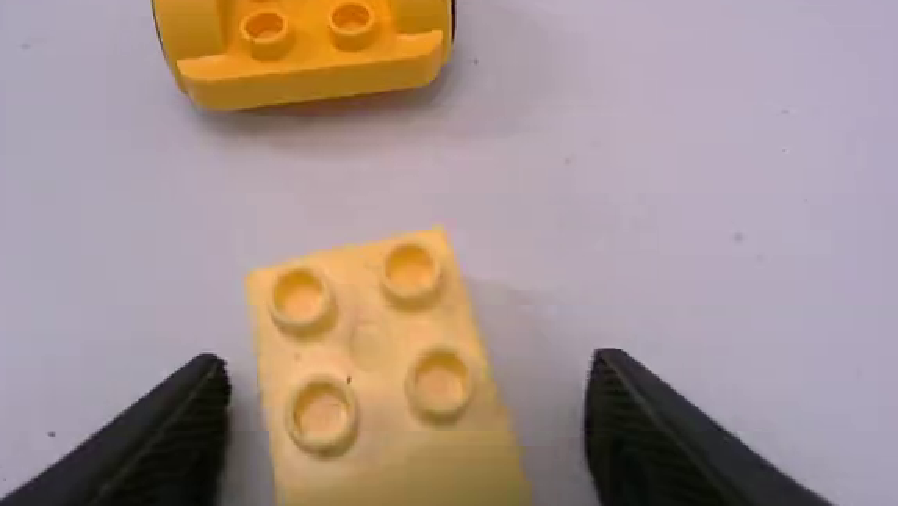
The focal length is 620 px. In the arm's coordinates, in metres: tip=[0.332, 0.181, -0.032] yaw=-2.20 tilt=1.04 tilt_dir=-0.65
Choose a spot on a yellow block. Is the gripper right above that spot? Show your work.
Yellow block: at (391, 433)
Going straight down, the gripper lands at: (413, 387)
Gap right in the image ≈ -0.004 m
Gap up in the image ≈ -0.009 m
Image right, in the arm's axes = (cos(yaw), sin(yaw)) = (cos(-2.20), sin(-2.20)) = (-0.589, -0.808)
Image up, in the arm's axes = (-sin(yaw), cos(yaw)) = (0.808, -0.589)
Move = gap right × image right + gap up × image up = -0.004 × (-0.589, -0.808) + (-0.009) × (0.808, -0.589) = (-0.005, 0.009) m
Goal = tip + move = (0.332, 0.181) + (-0.005, 0.009) = (0.327, 0.190) m
Distance to move = √((-0.005)² + 0.009²) = 0.010 m
Lined up (within 0.02 m)? 0.010 < 0.02, so yes
